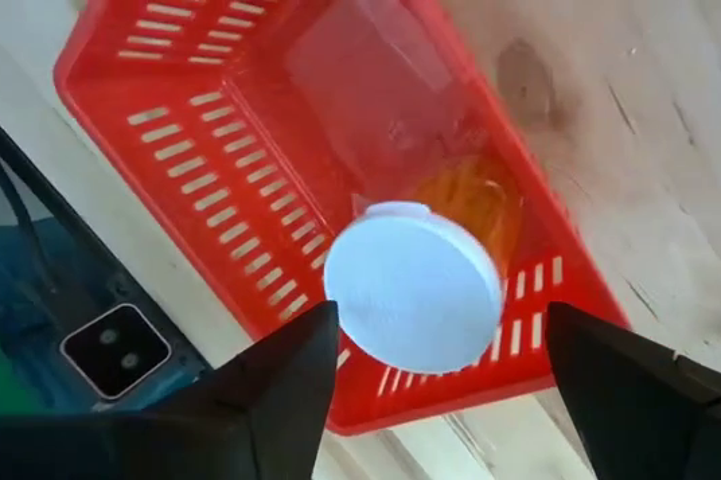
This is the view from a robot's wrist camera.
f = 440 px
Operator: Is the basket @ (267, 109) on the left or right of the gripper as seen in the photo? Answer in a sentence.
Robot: I'm going with left.
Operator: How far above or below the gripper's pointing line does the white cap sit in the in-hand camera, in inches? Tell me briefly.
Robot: A correction of 0.4 inches up.
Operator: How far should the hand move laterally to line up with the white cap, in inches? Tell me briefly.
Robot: 0.3 inches left to line up with the white cap.
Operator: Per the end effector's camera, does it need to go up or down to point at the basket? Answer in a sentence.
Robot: That's a move up.
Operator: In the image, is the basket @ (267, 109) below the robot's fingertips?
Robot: No.
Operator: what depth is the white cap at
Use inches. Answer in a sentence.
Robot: It's 4.1 inches away.
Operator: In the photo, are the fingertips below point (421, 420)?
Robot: No.
